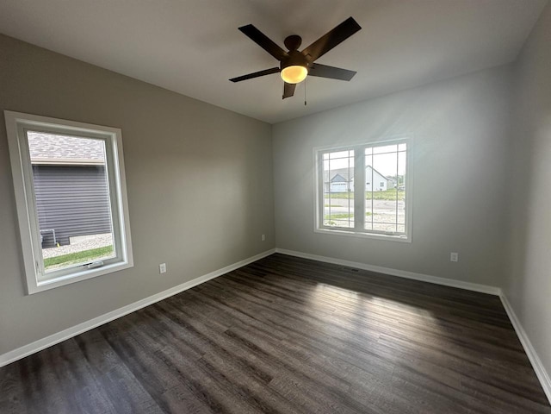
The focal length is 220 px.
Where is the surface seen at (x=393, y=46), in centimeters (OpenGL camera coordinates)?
(113, 154, -213)

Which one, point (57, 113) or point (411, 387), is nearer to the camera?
point (411, 387)

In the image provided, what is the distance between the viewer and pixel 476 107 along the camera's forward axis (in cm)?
270

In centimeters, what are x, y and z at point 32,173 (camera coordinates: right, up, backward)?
(-225, 31, -206)

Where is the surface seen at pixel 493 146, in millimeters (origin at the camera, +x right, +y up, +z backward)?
(2589, 720, -2635)

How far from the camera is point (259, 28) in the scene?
1867 millimetres

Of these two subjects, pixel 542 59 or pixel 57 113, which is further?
pixel 57 113

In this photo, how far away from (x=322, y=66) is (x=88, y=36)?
6.62 feet

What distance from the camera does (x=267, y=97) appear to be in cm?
325

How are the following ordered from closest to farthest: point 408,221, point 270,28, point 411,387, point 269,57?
point 411,387 → point 270,28 → point 269,57 → point 408,221

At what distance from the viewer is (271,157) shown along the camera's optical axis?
4.73m

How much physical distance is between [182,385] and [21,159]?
7.84 ft

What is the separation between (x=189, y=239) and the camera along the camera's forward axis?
129 inches

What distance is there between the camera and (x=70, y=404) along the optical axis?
1524 millimetres

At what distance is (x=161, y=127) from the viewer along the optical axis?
2.91m

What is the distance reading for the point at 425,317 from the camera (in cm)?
236

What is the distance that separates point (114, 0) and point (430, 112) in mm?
3510

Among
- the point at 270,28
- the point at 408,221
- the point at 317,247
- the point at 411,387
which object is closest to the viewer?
the point at 411,387

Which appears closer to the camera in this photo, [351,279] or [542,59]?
[542,59]

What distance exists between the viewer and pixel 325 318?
2.41 m

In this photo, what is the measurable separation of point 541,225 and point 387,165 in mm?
1895

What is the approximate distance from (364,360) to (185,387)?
141 cm

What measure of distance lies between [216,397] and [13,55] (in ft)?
10.5
